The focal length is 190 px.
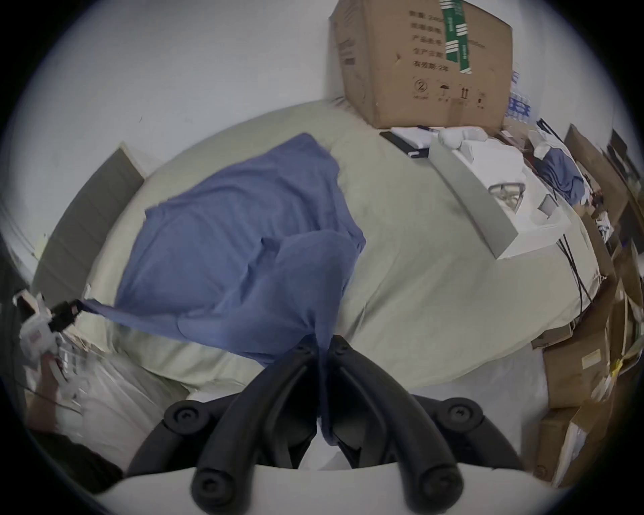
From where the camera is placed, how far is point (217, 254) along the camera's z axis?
0.916ft

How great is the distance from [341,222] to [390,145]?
29.3 cm

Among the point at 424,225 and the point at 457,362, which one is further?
the point at 424,225

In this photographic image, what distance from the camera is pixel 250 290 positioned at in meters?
0.223

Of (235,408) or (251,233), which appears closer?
(235,408)

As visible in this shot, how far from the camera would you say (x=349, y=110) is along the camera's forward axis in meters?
0.618

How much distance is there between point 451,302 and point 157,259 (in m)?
0.523

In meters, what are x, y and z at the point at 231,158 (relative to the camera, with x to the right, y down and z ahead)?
(-0.296, -0.326, 0.528)

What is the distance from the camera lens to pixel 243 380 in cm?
18.7

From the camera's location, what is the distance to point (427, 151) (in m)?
0.351

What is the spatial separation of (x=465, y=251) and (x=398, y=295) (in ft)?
0.420

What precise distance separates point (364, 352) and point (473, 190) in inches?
11.71

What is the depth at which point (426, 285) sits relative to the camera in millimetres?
217

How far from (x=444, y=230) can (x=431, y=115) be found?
45.4 cm

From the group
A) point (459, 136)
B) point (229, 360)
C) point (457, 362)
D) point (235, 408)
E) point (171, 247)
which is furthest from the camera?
point (171, 247)

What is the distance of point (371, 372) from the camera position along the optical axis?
67 mm

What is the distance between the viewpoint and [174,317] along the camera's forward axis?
0.230 meters

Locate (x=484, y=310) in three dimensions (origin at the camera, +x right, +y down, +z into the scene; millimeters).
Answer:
(208, 67, 181)

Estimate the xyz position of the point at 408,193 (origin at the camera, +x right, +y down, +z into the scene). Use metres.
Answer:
(0.153, -0.114, 0.303)

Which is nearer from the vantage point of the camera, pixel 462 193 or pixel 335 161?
pixel 462 193

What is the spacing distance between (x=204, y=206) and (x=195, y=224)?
5.9cm

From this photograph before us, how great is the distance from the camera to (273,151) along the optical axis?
0.430 m

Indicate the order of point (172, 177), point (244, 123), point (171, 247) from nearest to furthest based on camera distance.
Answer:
1. point (171, 247)
2. point (172, 177)
3. point (244, 123)
